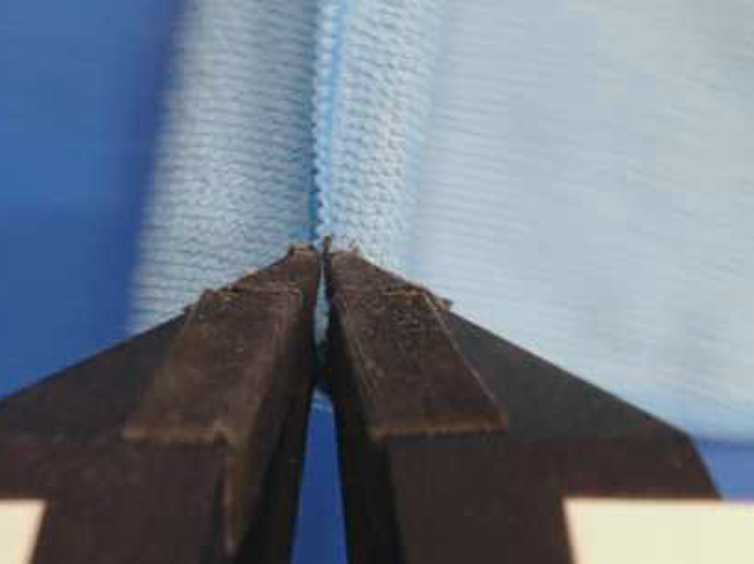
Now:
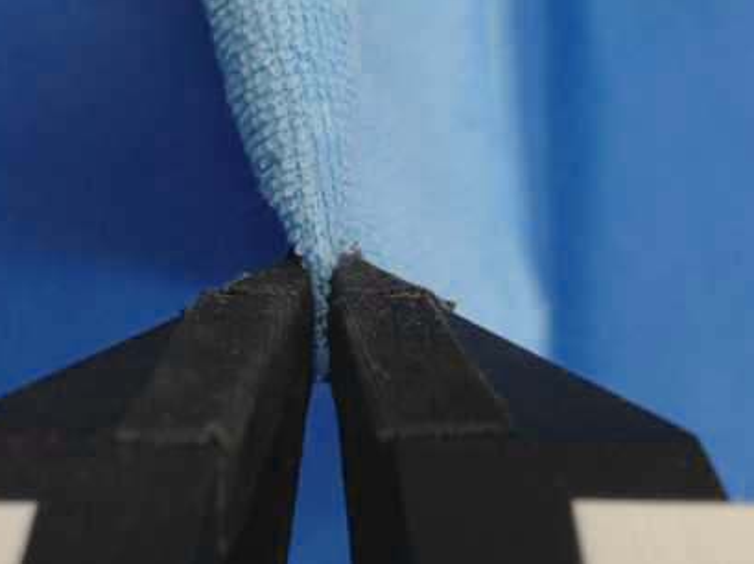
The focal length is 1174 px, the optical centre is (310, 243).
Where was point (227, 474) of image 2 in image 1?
on the gripper
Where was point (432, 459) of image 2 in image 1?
on the gripper
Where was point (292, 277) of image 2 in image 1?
on the gripper
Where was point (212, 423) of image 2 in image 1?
on the gripper
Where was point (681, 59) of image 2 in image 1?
out of view
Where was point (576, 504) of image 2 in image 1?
on the gripper
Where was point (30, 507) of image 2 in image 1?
on the gripper
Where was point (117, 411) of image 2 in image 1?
on the gripper
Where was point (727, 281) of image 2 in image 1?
out of view
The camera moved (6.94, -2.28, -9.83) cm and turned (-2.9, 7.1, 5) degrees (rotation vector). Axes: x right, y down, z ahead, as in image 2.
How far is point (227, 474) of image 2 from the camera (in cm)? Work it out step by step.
Match in image 1: it moves with the camera, so can't triangulate
Depth ≈ 9.2 cm
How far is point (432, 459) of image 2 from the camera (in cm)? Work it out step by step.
Match in image 1: it moves with the camera, so can't triangulate
Depth ≈ 9.1 cm
